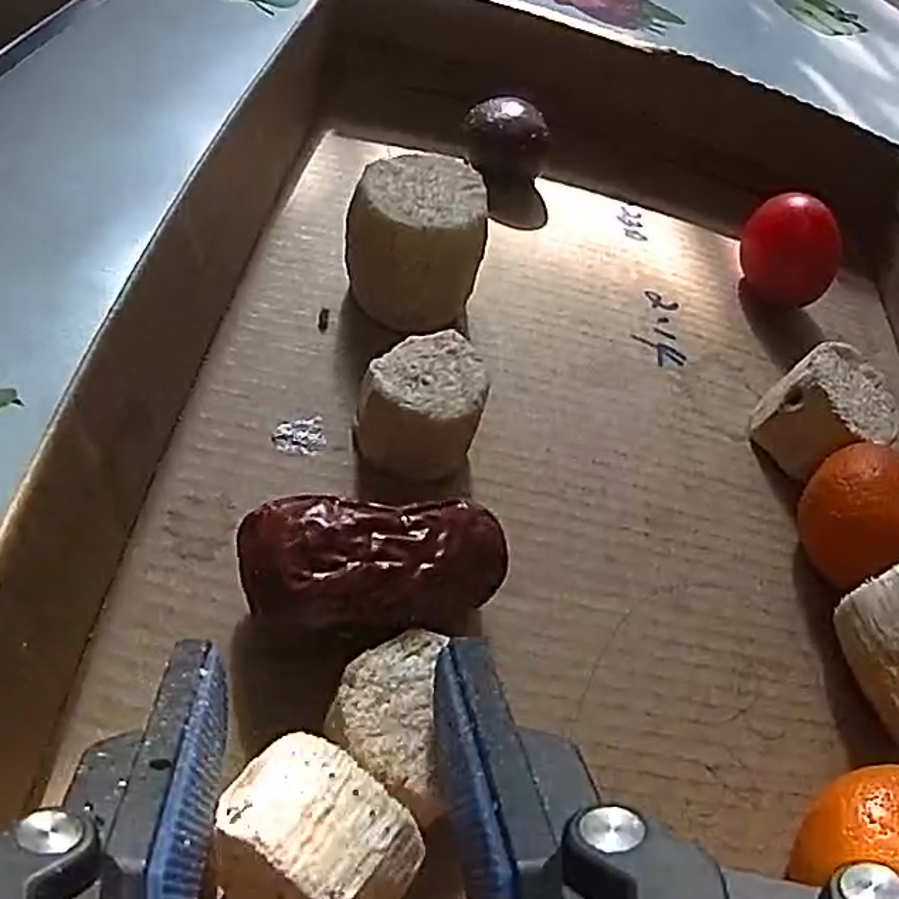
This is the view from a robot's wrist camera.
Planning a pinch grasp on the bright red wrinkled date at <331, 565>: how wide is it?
1.9 centimetres
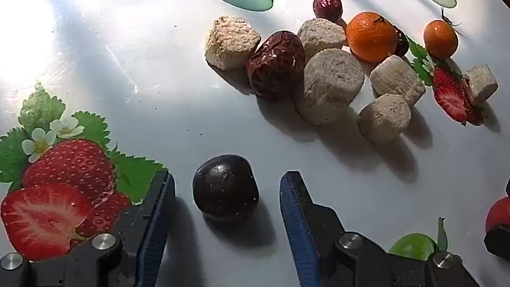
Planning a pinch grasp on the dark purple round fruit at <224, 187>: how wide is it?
2.3 centimetres
